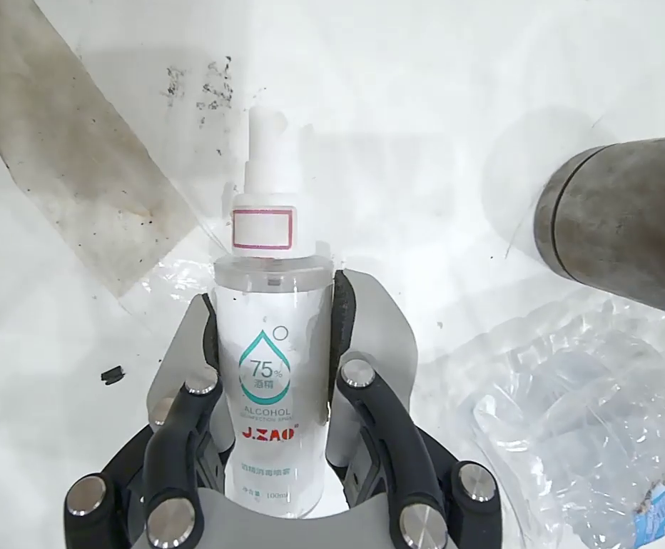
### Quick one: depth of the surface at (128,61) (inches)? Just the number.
4.5

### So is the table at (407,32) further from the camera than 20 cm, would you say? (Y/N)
N

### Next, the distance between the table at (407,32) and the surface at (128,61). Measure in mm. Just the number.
98

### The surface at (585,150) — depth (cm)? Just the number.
13.5

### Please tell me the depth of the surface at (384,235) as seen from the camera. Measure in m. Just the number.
0.136

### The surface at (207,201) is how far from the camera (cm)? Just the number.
12.7

